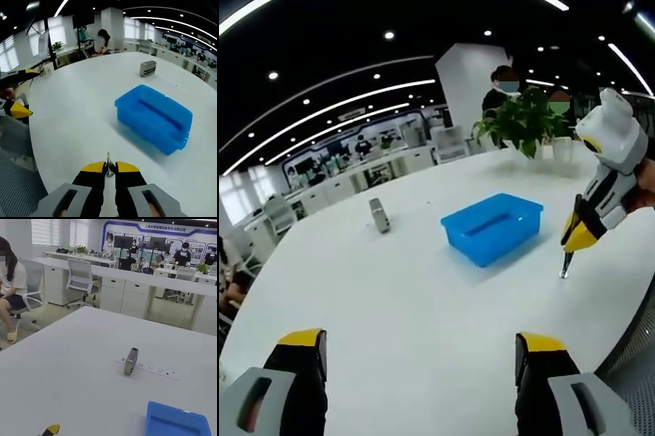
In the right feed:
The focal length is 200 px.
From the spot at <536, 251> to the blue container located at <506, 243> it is 2.3 in.
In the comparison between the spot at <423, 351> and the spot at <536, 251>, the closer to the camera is the spot at <423, 351>.
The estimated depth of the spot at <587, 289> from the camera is 8.0 in.
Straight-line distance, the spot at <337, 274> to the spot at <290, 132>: 213.9 in.
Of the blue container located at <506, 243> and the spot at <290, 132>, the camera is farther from the spot at <290, 132>.
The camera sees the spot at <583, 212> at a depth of 7.7 in.
